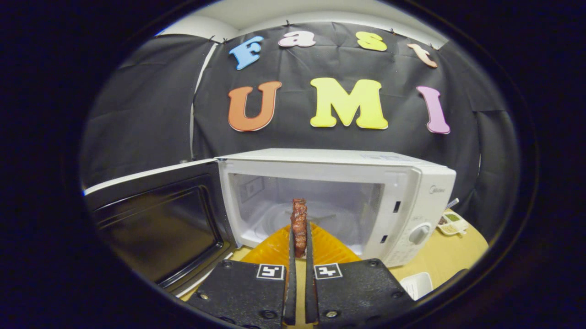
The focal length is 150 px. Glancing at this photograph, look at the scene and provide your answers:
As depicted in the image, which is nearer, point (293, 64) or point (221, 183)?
point (221, 183)

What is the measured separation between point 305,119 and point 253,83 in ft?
1.26

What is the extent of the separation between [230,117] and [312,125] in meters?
0.44

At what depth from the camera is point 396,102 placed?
500 millimetres

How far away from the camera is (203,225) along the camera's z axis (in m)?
0.21

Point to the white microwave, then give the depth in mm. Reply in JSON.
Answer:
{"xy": [412, 192], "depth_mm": 160}

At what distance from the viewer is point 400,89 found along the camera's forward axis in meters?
0.48

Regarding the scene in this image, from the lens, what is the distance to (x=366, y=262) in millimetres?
65

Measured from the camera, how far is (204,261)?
186 mm

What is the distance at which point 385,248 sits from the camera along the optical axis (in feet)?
0.65

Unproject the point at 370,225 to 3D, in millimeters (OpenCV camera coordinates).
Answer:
(143, 124, 232)

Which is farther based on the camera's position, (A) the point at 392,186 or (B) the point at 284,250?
(A) the point at 392,186

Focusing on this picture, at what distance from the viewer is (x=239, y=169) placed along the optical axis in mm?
248

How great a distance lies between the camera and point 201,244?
0.20m

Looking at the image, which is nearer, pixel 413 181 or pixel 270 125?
pixel 413 181

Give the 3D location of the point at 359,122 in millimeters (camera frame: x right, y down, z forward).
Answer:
(285, -228, 574)

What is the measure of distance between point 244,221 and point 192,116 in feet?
2.70

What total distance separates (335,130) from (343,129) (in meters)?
0.04
